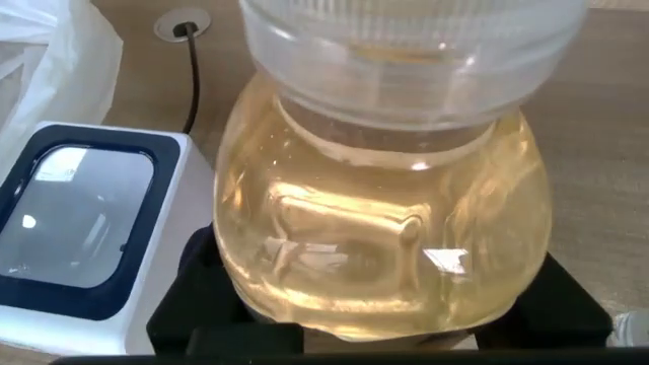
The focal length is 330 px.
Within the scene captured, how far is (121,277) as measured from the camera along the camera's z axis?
5.85 inches

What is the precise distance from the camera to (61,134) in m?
0.18

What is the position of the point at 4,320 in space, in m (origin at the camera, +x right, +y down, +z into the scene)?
(-0.141, 0.063, 0.144)

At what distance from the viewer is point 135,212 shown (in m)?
0.16

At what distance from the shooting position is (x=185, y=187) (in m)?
0.17

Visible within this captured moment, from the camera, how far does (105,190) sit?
0.17 m

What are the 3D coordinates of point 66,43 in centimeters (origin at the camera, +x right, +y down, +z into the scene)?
(-16.7, -9.0, 21.3)

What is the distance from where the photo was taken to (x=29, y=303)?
145 millimetres

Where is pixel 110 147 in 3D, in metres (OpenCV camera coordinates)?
(-0.117, -0.018, 0.181)

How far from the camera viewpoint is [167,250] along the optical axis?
6.26 inches

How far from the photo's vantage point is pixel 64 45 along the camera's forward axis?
21.2cm

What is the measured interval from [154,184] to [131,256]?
0.04 m

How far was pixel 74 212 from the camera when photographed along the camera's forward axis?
163 millimetres
